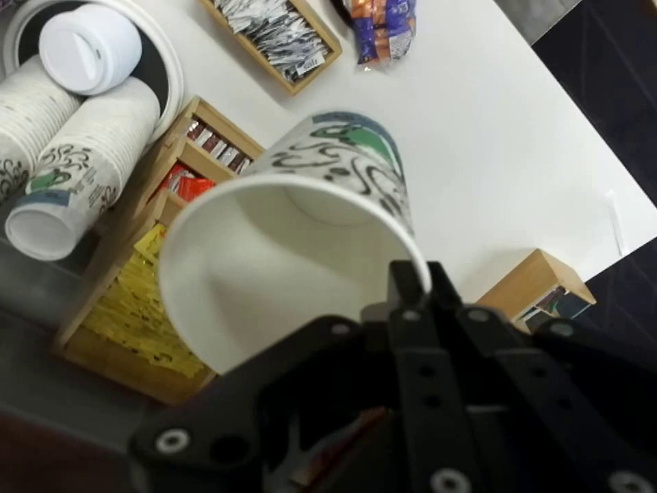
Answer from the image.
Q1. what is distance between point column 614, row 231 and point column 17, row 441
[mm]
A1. 1013 millimeters

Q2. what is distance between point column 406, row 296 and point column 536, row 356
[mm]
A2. 45 millimeters

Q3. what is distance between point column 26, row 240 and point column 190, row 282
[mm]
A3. 356 millimeters

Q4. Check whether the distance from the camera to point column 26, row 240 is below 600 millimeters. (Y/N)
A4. Y

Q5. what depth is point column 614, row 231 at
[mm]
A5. 955 millimeters

